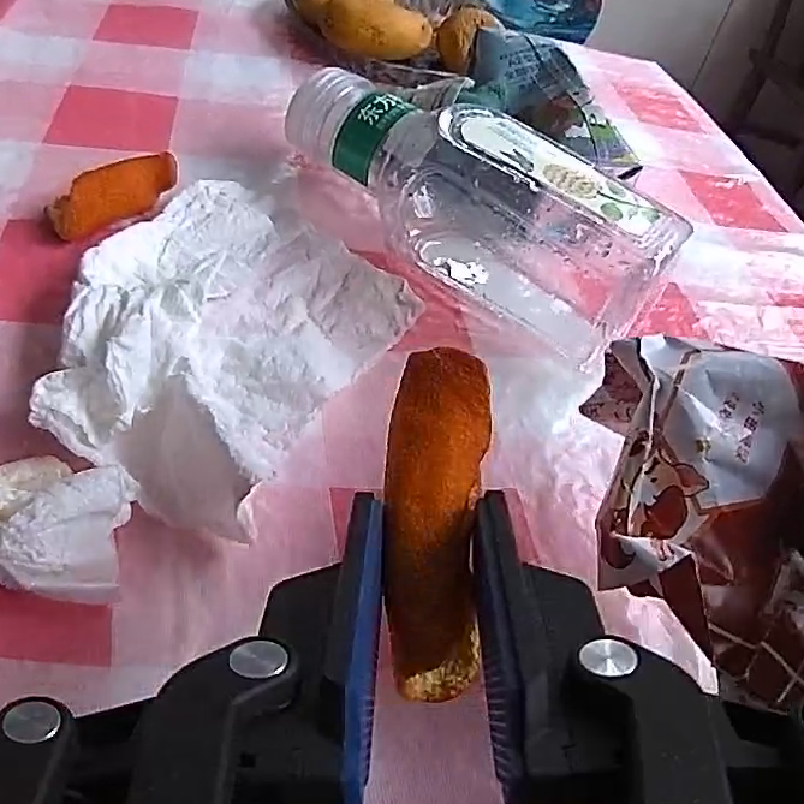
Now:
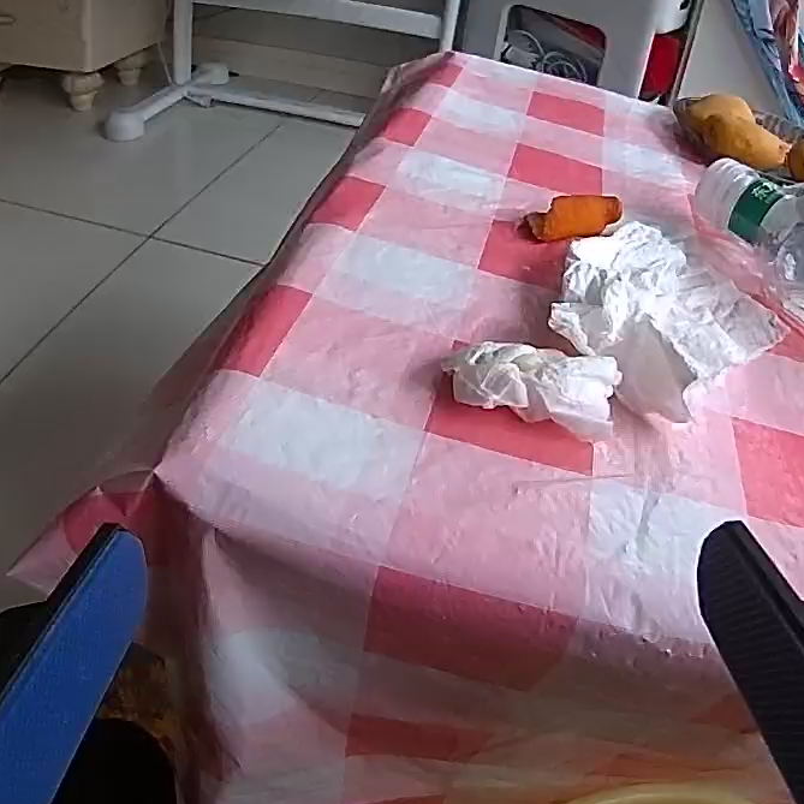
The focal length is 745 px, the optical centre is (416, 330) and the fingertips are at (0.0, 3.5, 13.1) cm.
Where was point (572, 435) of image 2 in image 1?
[73, 605]
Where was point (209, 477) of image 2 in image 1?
out of view
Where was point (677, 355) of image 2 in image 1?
[219, 431]
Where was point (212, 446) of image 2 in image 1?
out of view
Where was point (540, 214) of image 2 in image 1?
[61, 201]
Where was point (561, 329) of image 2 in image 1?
[48, 425]
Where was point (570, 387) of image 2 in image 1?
[47, 545]
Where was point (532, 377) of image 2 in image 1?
out of view
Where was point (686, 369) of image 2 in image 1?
[232, 455]
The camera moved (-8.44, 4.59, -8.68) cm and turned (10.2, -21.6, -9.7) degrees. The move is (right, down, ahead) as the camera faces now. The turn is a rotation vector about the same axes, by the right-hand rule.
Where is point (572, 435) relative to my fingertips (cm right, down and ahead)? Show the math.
In image 1: (73, 605)
Lens distortion: too large to triangulate
Depth by eye ~ 24.8 cm
Right of the camera = (x - centre x) * depth / focal length = (572 - 416) * 24.8 / 745 = 5.2 cm
Down from the camera = (y - centre y) * depth / focal length = (435 - 330) * 24.8 / 745 = 3.5 cm
Offset = (right, down, depth) - fingertips = (5.2, 3.5, 24.8) - (0.0, 3.5, 13.1) = (5.2, 0.0, 11.7) cm
If I closed now, would that point be between the fingertips? no
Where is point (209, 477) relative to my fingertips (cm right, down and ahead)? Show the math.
In image 1: out of view, so can't triangulate
Depth by eye ~ 20.5 cm
Right of the camera ~ -5.9 cm
Down from the camera ~ 4.2 cm
Offset = (right, down, depth) - fingertips = (-5.9, 4.2, 20.5) - (0.0, 3.5, 13.1) = (-5.9, 0.7, 7.4) cm
If I closed now, would that point be between the fingertips? no
